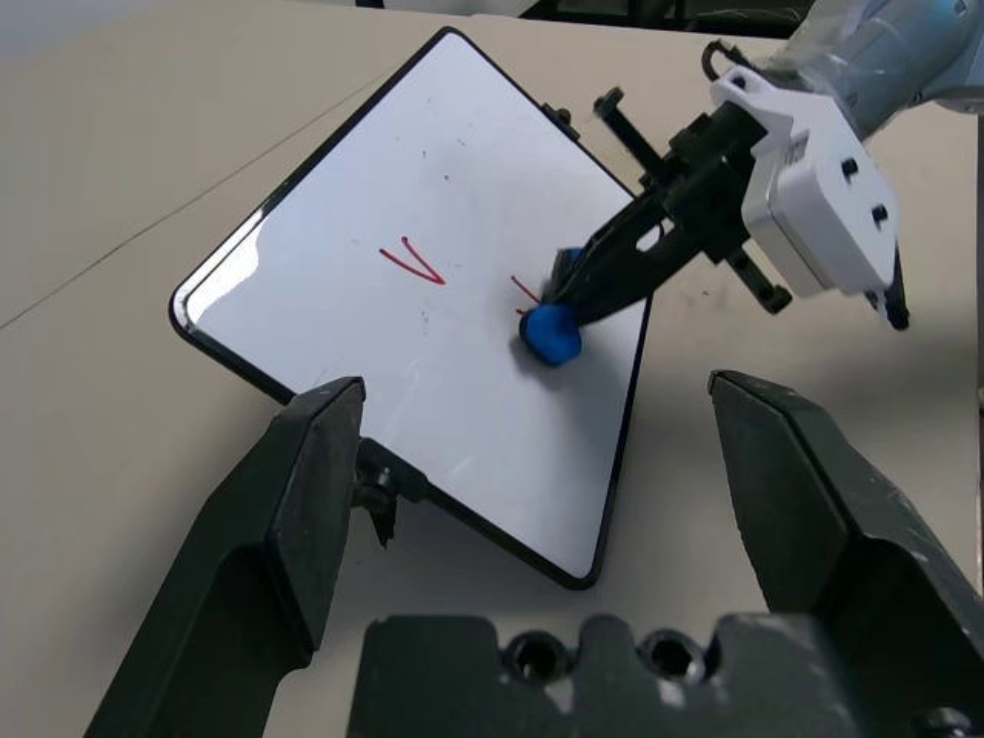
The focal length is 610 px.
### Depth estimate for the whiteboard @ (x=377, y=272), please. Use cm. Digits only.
26.8

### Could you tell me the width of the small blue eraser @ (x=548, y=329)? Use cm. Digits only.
3.2

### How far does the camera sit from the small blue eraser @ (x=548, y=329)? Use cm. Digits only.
30.4

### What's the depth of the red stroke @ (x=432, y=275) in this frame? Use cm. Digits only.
28.8

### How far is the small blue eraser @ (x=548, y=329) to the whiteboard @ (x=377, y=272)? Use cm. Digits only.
8.9

